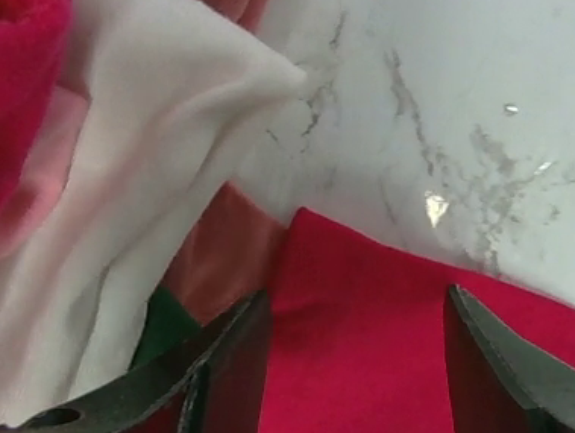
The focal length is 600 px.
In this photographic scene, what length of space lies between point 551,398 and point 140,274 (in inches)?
2.71

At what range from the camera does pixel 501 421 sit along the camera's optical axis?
8.4 cm

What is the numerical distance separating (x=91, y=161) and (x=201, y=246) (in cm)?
4.9

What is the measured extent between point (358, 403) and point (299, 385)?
0.74 inches

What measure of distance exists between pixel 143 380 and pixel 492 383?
54 millimetres

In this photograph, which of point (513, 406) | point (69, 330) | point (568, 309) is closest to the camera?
point (513, 406)

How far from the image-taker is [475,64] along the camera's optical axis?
138mm

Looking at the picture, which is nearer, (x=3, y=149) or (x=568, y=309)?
(x=3, y=149)

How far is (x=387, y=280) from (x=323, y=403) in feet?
0.137

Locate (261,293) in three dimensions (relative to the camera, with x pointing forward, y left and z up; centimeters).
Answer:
(14.3, 0.6, -1.8)

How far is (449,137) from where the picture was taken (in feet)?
0.471

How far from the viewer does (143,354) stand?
123mm

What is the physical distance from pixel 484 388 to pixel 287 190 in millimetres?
72

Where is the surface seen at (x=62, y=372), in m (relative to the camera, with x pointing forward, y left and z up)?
(0.109, 0.039, -0.028)

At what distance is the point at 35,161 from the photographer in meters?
0.098

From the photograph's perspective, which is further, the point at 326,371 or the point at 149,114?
the point at 326,371

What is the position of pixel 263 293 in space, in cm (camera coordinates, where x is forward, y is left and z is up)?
(14.3, 0.6, -1.9)

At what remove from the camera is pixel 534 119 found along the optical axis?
141mm

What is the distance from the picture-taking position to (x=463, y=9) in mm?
134

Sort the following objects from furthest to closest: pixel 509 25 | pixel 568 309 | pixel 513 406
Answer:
1. pixel 568 309
2. pixel 509 25
3. pixel 513 406

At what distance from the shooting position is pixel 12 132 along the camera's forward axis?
3.12 inches

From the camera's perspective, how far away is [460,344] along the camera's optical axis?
0.388 feet

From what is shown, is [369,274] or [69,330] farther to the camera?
[369,274]
